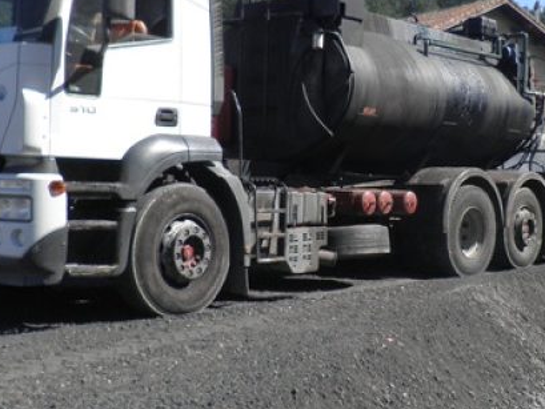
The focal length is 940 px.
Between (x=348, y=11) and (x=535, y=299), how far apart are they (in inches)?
147

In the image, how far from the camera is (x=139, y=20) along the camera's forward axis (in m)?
7.75

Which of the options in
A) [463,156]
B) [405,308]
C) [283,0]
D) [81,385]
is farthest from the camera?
[463,156]

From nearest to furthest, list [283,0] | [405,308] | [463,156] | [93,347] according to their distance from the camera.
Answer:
[93,347] → [405,308] → [283,0] → [463,156]

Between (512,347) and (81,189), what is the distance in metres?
4.14

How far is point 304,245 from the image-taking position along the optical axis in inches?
369

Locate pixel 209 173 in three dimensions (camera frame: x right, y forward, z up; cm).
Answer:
(-53, 823, 27)

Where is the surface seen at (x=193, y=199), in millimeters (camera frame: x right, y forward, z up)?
(-646, 7925, 45)

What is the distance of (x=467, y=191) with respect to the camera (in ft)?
37.2

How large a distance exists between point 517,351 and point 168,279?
3283 mm

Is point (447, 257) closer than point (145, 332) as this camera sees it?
No

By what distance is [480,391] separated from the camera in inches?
289

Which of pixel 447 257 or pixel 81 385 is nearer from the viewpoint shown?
pixel 81 385

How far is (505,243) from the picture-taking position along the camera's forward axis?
11954mm

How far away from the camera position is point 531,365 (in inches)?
333

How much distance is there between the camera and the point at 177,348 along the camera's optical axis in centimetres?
665

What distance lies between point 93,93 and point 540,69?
33632 mm

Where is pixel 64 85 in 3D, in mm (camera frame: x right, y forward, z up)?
(-1518, 7091, 875)

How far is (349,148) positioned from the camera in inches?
407

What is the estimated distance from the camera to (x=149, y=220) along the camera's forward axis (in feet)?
24.9

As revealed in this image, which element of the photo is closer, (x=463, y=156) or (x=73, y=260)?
(x=73, y=260)

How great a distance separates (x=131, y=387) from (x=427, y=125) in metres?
6.36

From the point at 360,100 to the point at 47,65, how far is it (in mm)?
3806
